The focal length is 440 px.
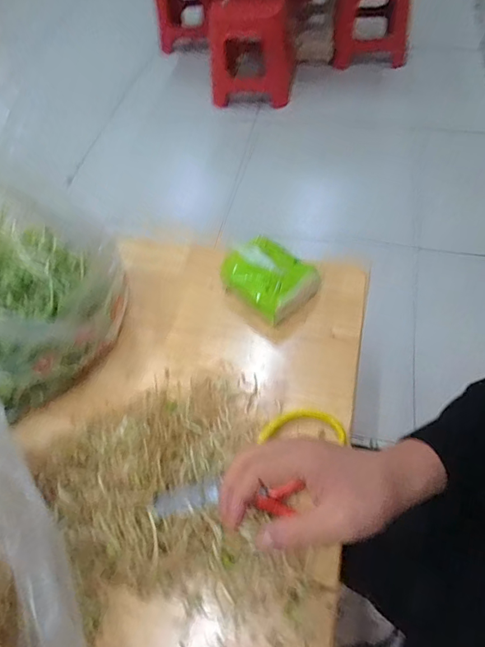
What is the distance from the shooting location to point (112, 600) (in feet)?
1.327

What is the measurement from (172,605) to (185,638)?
0.093 ft

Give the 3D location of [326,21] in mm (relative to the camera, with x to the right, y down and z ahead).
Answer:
(371, -1334, 1915)

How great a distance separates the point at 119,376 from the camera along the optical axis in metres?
0.534

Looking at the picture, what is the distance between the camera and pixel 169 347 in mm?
544

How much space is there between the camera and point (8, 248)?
1.656 feet

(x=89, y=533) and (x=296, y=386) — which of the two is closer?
(x=89, y=533)

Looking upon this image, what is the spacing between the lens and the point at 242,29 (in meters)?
1.760

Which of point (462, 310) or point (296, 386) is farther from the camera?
point (462, 310)

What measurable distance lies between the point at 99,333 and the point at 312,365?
23.9 centimetres

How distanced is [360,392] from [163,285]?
89.2 centimetres

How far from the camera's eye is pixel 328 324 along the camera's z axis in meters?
0.540

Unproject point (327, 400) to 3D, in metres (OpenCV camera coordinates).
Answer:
(0.095, 0.086, 0.485)

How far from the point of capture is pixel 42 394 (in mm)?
496

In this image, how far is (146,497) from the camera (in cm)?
42.1

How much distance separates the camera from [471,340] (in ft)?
4.185

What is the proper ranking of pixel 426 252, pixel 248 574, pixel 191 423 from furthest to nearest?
pixel 426 252 > pixel 191 423 > pixel 248 574

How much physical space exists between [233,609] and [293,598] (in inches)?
2.15

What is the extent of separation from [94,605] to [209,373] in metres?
0.246

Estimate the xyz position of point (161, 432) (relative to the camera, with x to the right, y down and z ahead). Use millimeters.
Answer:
(-84, 115, 463)

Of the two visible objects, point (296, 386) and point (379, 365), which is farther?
point (379, 365)

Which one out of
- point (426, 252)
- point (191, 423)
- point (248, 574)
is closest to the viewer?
point (248, 574)

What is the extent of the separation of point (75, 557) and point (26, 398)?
0.574 ft
